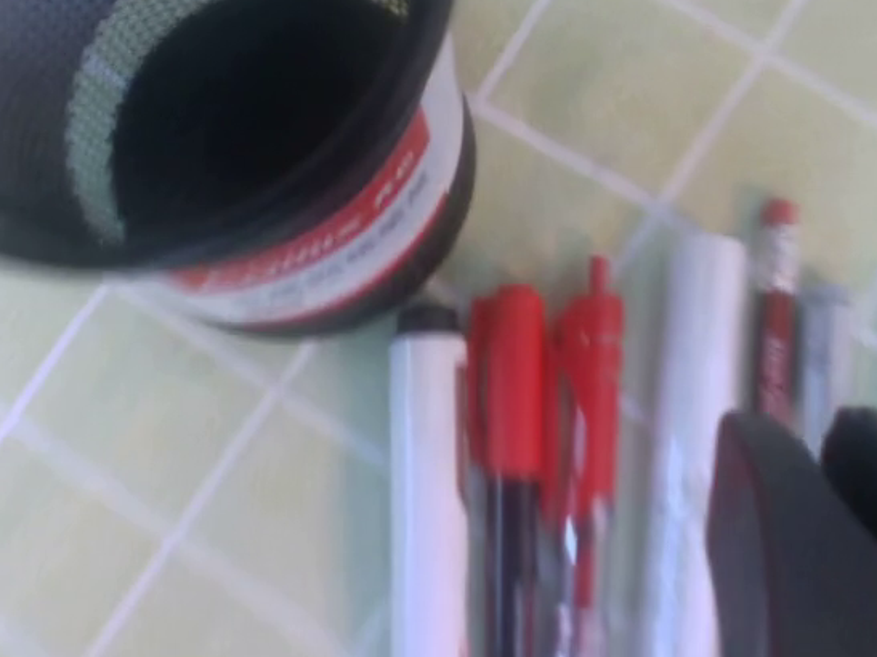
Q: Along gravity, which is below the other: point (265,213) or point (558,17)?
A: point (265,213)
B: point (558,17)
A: B
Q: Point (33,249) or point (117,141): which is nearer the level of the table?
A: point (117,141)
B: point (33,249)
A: A
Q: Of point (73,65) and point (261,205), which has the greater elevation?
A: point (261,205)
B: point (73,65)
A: A
